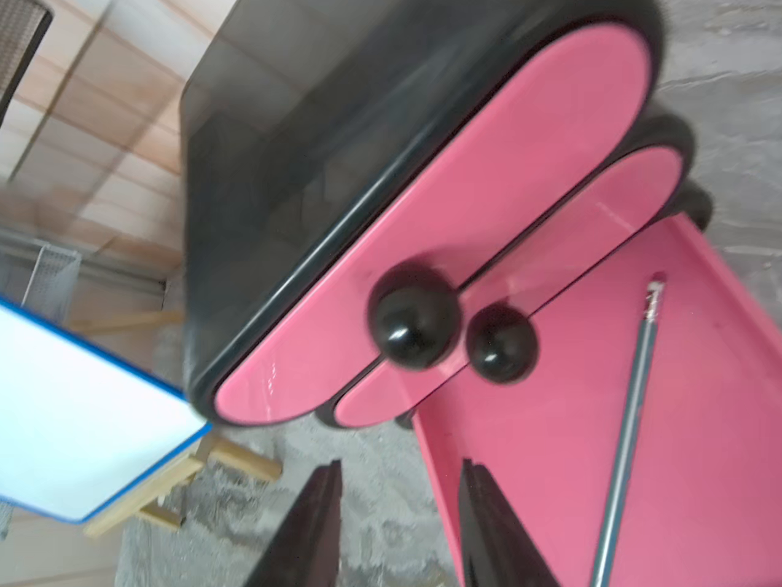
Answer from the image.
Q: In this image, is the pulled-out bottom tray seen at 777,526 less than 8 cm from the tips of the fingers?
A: no
